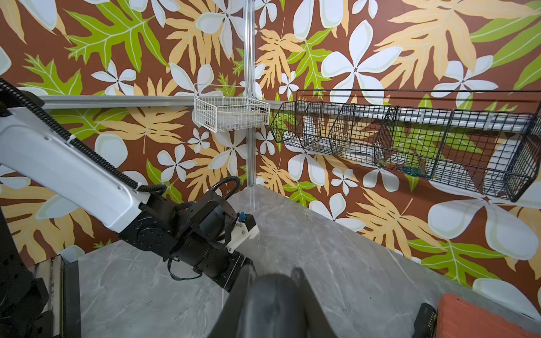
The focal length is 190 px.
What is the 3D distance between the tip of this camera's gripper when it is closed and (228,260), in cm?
33.2

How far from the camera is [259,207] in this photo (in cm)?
80.6

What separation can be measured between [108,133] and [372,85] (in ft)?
2.596

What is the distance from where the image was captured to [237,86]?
0.854 metres

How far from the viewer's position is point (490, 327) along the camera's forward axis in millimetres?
346

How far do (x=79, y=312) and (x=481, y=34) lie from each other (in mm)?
1022

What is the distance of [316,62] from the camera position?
649mm

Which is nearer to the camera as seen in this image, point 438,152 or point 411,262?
point 438,152

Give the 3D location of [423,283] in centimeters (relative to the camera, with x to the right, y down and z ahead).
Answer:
(40.0, 27.8, 49.1)

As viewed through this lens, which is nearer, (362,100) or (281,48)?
(362,100)

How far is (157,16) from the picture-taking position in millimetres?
581

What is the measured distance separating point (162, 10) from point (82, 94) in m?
0.331

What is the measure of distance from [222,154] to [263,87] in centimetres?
34.0

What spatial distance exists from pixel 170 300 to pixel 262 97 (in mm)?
753

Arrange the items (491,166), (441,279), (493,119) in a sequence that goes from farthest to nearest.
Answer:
(441,279), (491,166), (493,119)

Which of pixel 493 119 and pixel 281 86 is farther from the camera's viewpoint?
pixel 281 86

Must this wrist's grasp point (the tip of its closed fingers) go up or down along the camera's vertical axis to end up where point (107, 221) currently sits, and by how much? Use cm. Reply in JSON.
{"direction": "down", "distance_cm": 2.1}

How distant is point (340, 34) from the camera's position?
57.5 centimetres

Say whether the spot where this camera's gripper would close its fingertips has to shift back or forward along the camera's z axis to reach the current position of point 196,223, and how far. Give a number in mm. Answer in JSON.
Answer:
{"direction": "forward", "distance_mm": 240}

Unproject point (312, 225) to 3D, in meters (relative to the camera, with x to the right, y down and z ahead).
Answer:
(0.162, 0.197, 0.704)

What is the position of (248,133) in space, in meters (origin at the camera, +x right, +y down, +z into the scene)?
(-0.104, -0.164, 0.953)

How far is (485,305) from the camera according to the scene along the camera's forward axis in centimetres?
44.2

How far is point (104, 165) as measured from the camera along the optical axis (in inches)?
10.93

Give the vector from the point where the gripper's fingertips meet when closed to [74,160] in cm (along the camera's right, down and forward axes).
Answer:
(-25.7, -6.0, 15.3)

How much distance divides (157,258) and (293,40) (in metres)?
0.809

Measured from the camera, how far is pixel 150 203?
0.309 metres

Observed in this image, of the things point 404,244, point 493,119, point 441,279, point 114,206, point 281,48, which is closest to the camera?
point 114,206
